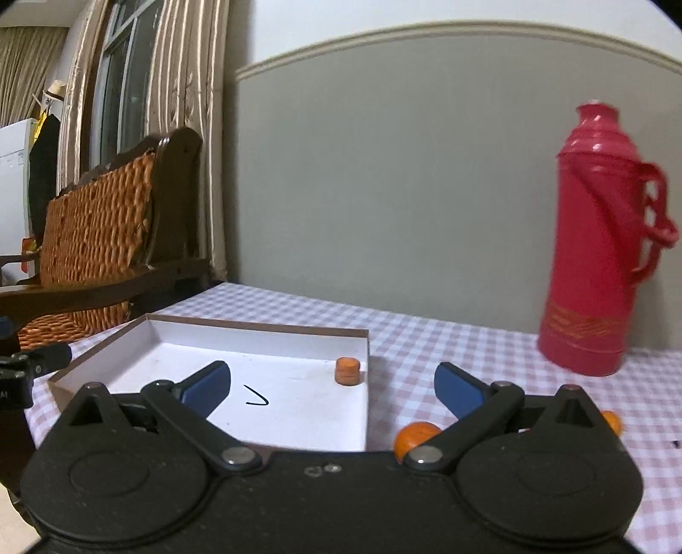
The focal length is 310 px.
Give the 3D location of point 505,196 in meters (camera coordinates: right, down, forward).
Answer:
(0.284, -0.151, 0.452)

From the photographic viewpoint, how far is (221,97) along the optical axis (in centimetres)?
69.0

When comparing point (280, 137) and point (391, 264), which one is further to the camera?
point (280, 137)

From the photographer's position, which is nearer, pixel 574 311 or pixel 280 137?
pixel 574 311

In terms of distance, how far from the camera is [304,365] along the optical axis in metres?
0.378

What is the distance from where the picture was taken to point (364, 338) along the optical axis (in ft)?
1.226

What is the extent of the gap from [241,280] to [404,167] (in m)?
0.490

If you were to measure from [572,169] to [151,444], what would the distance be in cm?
45.1

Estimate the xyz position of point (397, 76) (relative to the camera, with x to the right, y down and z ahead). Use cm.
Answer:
(11.9, -39.3, 48.3)

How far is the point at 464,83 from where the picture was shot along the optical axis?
429 mm

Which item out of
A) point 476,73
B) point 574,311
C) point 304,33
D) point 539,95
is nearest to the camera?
point 574,311

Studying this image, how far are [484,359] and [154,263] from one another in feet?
2.205

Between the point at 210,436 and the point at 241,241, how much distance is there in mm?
745

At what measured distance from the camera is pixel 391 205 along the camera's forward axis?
0.556m

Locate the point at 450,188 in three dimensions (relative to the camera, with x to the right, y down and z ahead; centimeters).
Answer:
(20.0, -17.0, 49.6)

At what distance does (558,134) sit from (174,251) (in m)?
0.828

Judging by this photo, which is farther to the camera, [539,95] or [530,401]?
[539,95]

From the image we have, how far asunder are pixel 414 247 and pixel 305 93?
15.75 inches

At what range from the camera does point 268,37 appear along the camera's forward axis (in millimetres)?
609

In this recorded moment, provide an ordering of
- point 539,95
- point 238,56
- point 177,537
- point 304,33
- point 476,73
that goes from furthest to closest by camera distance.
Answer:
point 238,56, point 304,33, point 476,73, point 539,95, point 177,537

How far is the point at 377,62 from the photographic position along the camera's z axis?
0.491 m

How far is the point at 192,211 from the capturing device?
71.3 cm

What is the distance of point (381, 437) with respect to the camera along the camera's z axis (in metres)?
0.257
